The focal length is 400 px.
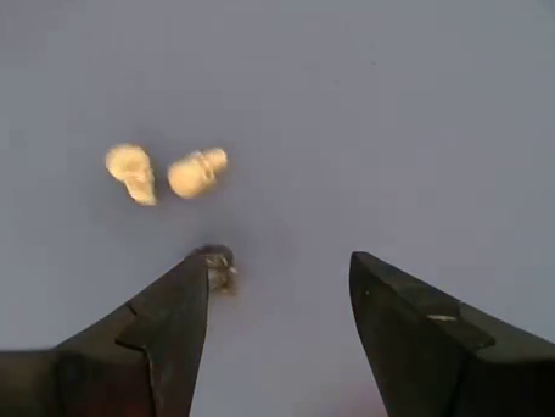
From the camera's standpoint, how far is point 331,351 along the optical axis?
18.5 centimetres

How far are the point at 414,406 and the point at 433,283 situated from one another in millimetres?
124

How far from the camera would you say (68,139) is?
14.9 centimetres

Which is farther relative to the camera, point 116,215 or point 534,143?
point 534,143

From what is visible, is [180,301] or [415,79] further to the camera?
[415,79]

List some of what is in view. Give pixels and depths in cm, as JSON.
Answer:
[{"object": "grey trinket", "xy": [218, 268], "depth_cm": 16.1}]

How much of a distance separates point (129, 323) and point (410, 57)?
0.537ft

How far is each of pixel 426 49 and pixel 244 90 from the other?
0.272ft

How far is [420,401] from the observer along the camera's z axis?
76mm

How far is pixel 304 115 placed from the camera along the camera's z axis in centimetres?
17.0

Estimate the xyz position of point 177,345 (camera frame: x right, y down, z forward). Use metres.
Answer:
(-0.018, 0.025, 0.070)

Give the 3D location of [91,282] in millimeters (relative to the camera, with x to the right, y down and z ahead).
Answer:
(-77, 31, 157)

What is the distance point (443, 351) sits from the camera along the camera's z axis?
69 mm

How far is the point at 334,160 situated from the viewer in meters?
0.175

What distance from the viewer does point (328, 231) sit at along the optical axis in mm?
178

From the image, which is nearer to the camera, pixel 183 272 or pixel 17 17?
pixel 183 272

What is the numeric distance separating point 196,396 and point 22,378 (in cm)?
15.8

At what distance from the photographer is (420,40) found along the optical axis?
0.178 metres
